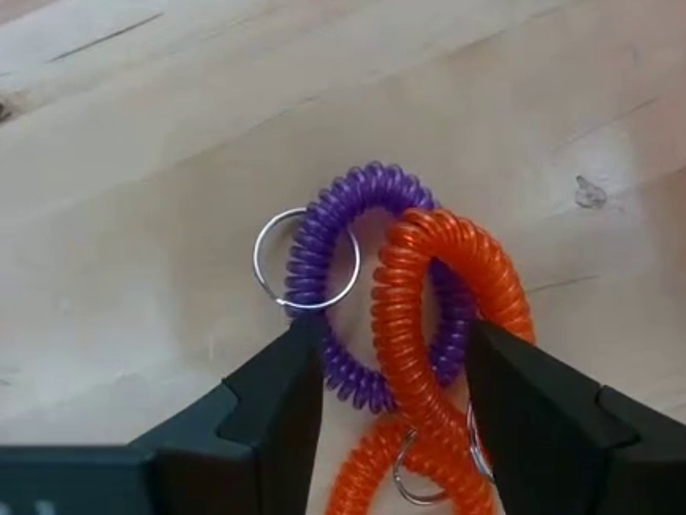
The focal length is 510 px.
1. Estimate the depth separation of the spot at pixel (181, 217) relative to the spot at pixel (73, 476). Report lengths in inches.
3.6
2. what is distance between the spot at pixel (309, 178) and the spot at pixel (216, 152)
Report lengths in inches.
0.9
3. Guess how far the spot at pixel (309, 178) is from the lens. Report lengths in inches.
4.8
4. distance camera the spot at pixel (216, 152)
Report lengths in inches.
4.8
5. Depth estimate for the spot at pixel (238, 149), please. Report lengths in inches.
4.8
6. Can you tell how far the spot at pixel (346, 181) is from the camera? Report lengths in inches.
4.7
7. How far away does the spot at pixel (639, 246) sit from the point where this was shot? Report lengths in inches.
4.8
